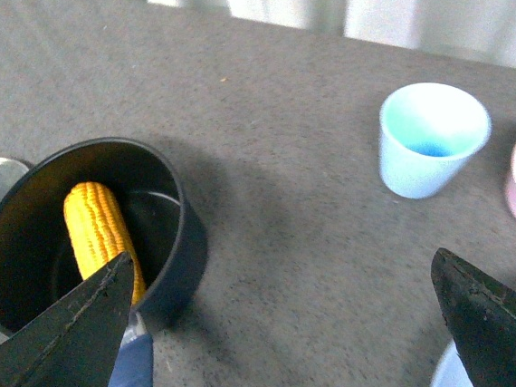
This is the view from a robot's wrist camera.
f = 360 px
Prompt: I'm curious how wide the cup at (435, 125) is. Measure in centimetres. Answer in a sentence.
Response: The estimated width of the cup at (435, 125) is 9.9 centimetres.

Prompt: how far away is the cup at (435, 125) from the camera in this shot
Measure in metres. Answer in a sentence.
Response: The distance from the camera to the cup at (435, 125) is 0.312 metres.

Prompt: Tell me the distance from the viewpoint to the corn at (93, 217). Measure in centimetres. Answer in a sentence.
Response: The corn at (93, 217) has a depth from the camera of 31.1 centimetres.

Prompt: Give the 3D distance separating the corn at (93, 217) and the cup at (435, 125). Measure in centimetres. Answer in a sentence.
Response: Measured in 3D, the distance from the corn at (93, 217) to the cup at (435, 125) is 30.8 centimetres.

